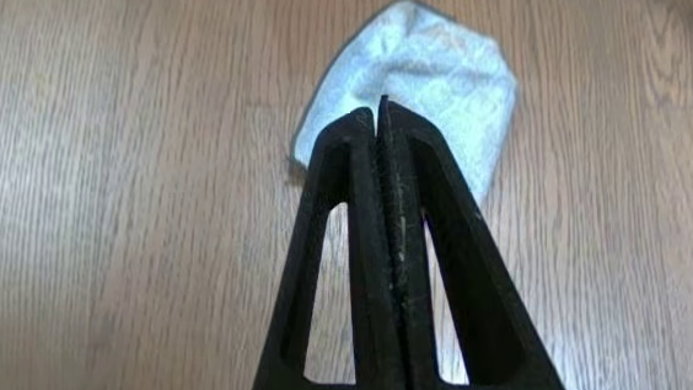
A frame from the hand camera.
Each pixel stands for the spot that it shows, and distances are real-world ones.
Straight-line distance, the spot at pixel column 11, row 151 to the spot at pixel column 580, row 79: 549 mm.
The spot at pixel column 662, row 231 appears at a camera distance of 720 mm.
From where the picture was taken, the spot at pixel column 125, row 298 is about 697 mm away.
A string stretched from the spot at pixel column 71, row 105 to the spot at pixel column 264, row 155 would measure 196 mm.
Measured from the camera, the spot at pixel column 580, row 79 is 771 mm away.
The spot at pixel column 11, row 151 appears at a camera distance of 736 mm.
